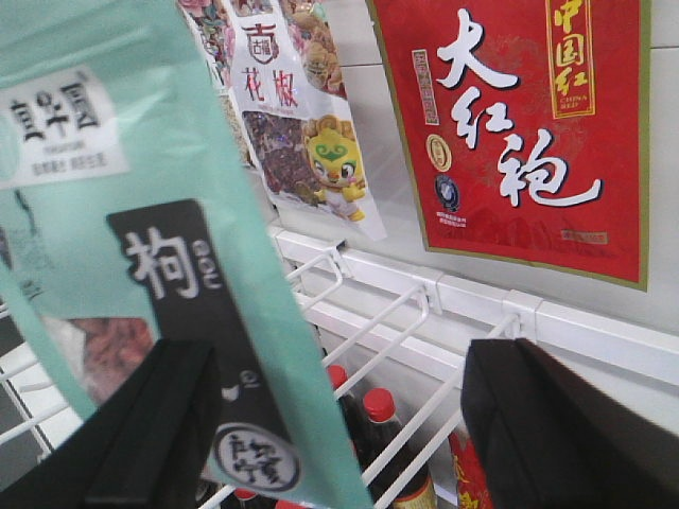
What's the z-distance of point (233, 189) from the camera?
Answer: 4.7 inches
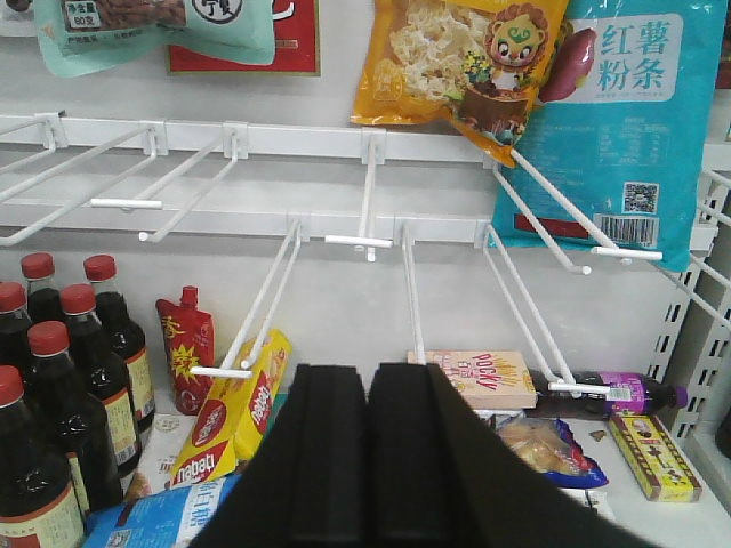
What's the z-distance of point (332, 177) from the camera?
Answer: 25.6 inches
